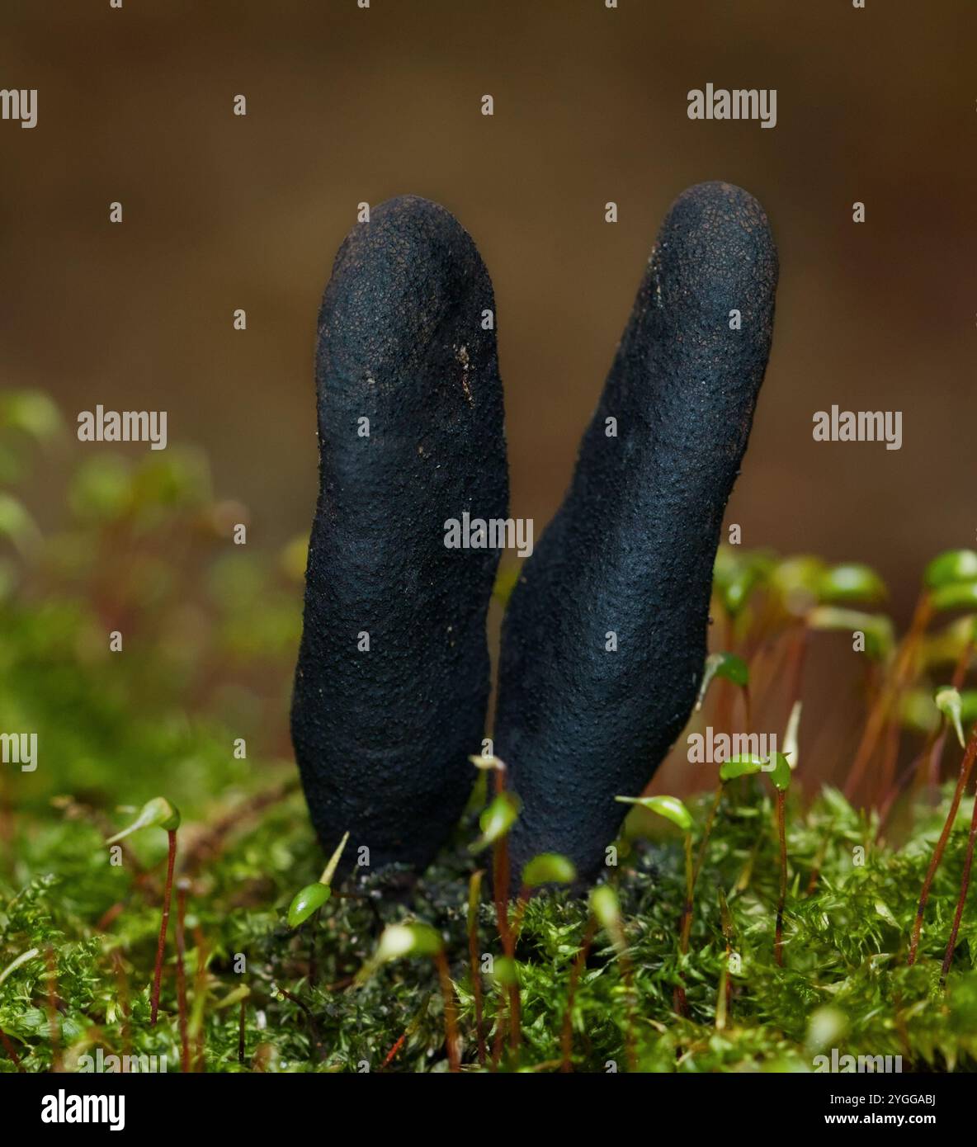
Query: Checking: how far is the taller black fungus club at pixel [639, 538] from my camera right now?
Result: Its depth is about 11.7 centimetres.
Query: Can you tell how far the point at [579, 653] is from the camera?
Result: It's roughly 12.0 centimetres from the lens.
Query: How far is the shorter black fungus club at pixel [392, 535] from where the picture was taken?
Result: I'd estimate 11.5 centimetres.
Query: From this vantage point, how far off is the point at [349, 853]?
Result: 12.8 centimetres from the camera.
